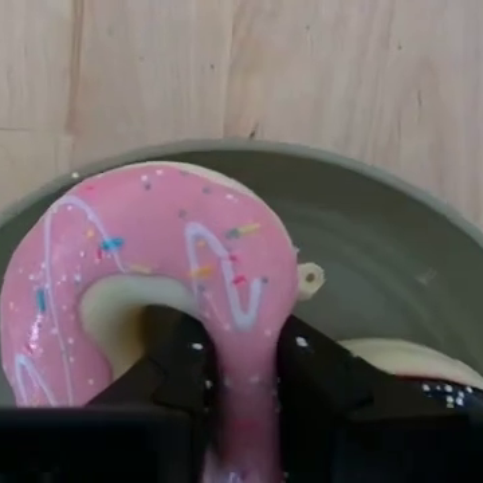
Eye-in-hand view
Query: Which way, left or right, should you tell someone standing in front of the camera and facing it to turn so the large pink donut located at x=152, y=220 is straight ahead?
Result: right
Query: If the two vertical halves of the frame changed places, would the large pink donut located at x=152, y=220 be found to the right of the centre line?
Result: yes
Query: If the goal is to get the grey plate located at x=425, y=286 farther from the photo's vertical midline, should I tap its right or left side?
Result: left
